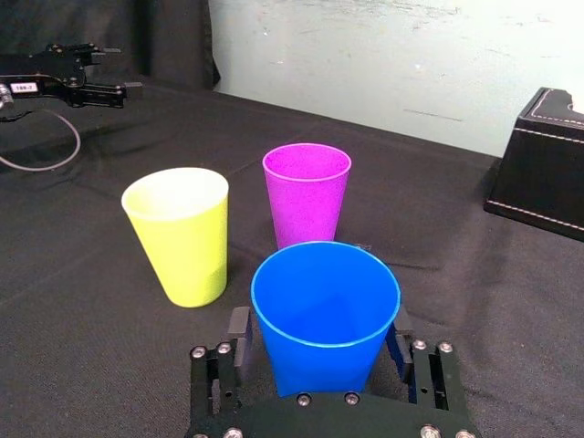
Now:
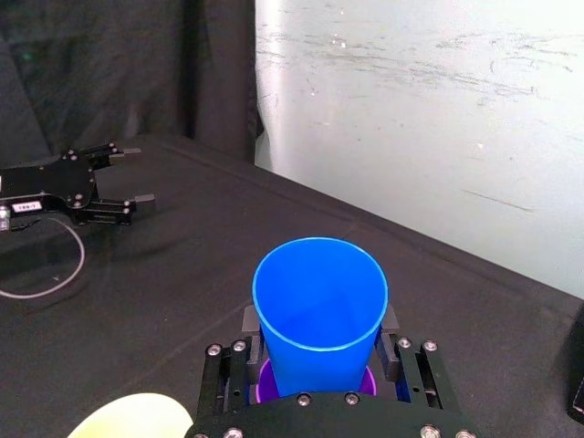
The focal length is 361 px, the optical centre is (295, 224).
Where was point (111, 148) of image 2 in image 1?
[92, 47]
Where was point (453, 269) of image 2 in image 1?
[398, 146]
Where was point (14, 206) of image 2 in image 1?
[12, 86]
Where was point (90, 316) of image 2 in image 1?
[94, 189]
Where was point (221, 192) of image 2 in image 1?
[191, 109]
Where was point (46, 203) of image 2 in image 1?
[41, 87]
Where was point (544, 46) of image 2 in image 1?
out of view
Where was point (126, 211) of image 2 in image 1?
[119, 92]
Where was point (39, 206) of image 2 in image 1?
[35, 88]
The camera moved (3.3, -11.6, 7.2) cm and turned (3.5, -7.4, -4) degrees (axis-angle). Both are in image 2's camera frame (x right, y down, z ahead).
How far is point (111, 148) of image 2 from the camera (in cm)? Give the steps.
Match in image 1: (92, 47)
Lens distortion: small
With the camera's turn undone = (92, 47) rotated by (-3.5, 7.4, 4) degrees = (165, 72)
Shift in y = 72 - 148 = -76 px
Pixels from centre = 72 - 224 = -152 px
Depth = (focal length * move down - pixels from centre * move ahead) / shift = (361 * (-11.6) - (-152) * 7.2) / (-76) = (-4187.6 - (-1094.4)) / (-76) = -3093.2 / (-76) = 40.7 cm
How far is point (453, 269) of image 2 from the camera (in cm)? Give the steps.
Match in image 1: (398, 146)
Lens distortion: small
With the camera's turn undone = (398, 146) rotated by (-3.5, 7.4, 4) degrees = (454, 175)
Shift in y = 175 - 269 = -94 px
Pixels from centre = 175 - 224 = -49 px
Depth = (focal length * move down - pixels from centre * move ahead) / shift = (361 * (-11.6) - (-49) * 7.2) / (-94) = (-4187.6 - (-352.8)) / (-94) = -3834.8 / (-94) = 40.8 cm
